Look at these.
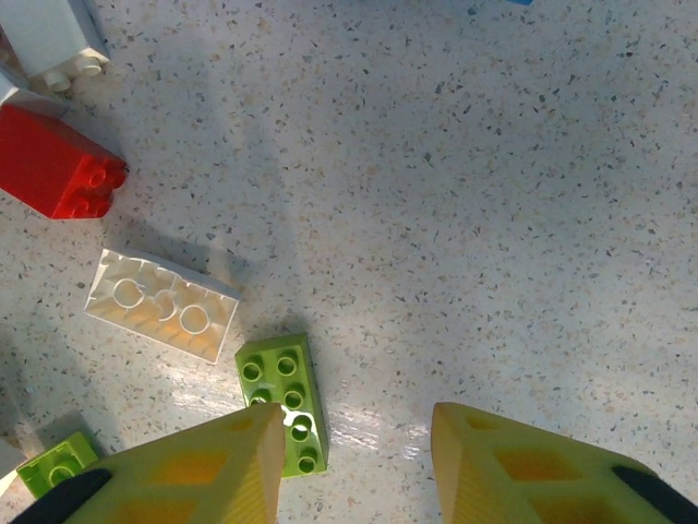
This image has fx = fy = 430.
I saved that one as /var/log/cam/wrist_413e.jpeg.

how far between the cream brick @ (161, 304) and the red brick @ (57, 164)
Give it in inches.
2.8 in

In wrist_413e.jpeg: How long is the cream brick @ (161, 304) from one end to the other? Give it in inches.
2.5 in

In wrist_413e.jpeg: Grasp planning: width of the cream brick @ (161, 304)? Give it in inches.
1.4 in

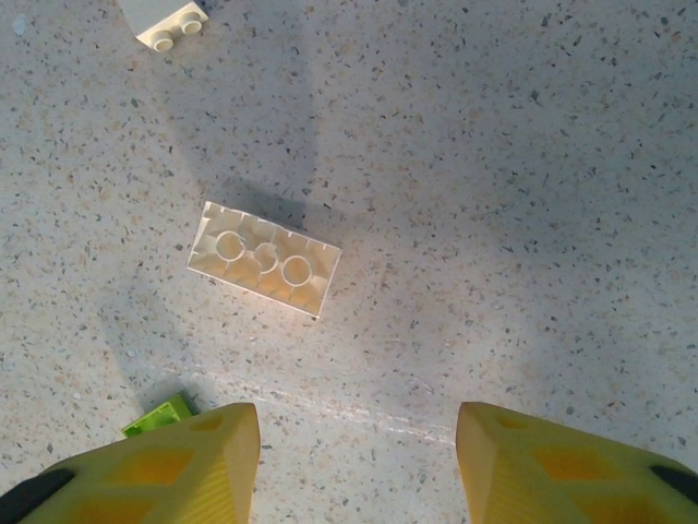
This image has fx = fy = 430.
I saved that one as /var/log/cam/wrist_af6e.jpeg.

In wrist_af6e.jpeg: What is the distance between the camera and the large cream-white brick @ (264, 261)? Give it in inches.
7.3 in

